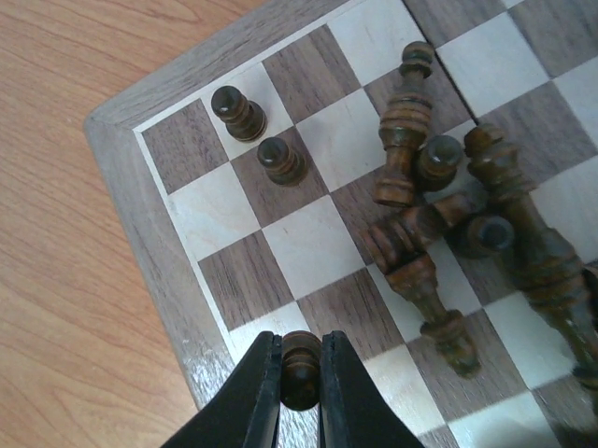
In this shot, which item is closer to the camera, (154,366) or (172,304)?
(172,304)

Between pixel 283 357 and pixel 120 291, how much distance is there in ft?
0.416

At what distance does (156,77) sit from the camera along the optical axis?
15.6 centimetres

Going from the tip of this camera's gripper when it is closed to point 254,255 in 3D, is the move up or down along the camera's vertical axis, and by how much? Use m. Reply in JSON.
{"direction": "up", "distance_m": 0.020}

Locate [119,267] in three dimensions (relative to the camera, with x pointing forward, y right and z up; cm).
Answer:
(18.0, -8.9, -2.2)

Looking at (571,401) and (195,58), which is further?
(195,58)

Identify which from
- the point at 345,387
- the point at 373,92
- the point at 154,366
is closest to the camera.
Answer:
the point at 345,387

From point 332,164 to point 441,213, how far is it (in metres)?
0.045

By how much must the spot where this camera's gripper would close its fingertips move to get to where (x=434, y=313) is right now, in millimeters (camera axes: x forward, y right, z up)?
(23, 43, 3)

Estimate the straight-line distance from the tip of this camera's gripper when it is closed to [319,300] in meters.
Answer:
0.043

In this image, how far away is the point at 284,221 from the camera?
0.465 ft

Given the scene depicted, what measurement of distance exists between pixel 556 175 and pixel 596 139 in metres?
0.018

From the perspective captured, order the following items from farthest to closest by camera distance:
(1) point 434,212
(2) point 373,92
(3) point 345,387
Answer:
(2) point 373,92 > (1) point 434,212 > (3) point 345,387

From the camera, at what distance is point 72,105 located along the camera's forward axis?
0.192 meters

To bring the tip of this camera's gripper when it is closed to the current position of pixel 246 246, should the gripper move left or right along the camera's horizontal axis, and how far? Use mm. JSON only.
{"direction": "left", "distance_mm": 22}

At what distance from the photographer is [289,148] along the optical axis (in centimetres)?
11.9

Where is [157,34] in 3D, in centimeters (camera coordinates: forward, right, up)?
(18.6, -7.3, 9.7)

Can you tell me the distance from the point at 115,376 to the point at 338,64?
17.6 cm

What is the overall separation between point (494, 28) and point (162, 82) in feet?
0.436

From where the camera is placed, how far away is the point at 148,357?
174mm

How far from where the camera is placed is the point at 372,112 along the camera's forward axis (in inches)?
5.45

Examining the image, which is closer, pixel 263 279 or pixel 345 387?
pixel 345 387

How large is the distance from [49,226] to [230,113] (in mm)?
132

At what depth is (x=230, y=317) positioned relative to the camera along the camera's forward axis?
0.143 meters

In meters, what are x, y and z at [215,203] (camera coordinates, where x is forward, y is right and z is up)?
(0.148, -0.034, 0.007)

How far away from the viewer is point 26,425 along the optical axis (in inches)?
7.20

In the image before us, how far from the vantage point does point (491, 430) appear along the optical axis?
12.4 cm
